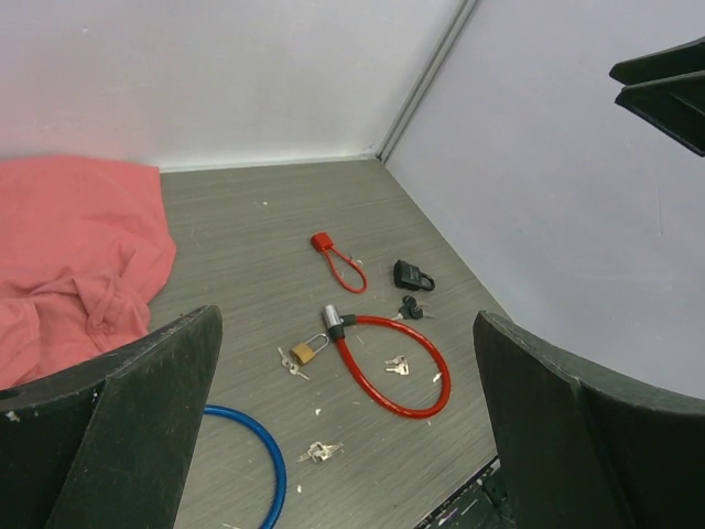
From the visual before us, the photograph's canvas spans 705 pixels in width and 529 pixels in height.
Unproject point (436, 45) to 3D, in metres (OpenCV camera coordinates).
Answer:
(0.190, -0.498, 0.966)

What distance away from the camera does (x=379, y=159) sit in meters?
1.173

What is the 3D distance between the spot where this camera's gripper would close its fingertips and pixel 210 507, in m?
0.450

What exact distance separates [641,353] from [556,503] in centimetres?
87.9

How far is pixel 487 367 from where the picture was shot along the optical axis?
13.4 cm

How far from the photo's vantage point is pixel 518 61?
33.85 inches

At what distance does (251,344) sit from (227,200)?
306 millimetres

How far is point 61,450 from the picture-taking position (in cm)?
6.7

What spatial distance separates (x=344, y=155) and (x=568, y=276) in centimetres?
58.4

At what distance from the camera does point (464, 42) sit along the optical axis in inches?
36.90

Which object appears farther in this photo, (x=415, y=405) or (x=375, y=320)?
(x=375, y=320)

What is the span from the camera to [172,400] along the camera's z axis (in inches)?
4.22

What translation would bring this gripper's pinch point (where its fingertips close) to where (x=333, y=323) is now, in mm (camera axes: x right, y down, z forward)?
(-29, 75, 549)

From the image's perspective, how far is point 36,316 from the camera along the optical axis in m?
0.483

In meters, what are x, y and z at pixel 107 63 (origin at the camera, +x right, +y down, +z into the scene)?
(-0.355, -0.294, 0.617)

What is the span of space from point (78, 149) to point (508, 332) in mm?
780

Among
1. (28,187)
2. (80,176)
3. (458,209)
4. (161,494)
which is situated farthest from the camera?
(458,209)

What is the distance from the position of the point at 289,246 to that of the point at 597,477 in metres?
0.743

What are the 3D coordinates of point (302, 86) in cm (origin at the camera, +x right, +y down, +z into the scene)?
(-9.9, -35.6, 85.0)

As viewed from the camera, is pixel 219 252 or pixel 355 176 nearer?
pixel 219 252

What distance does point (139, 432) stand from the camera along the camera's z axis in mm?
91

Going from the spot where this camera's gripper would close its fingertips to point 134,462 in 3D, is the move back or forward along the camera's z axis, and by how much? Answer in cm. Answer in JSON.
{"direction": "back", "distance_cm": 6.0}

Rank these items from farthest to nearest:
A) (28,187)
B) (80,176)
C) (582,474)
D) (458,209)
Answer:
(458,209), (80,176), (28,187), (582,474)

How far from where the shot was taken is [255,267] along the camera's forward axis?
73.2 cm

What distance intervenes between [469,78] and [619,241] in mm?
464

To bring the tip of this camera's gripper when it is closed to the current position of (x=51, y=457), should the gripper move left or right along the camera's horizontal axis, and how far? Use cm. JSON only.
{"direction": "left", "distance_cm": 4.3}

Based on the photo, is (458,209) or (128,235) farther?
(458,209)
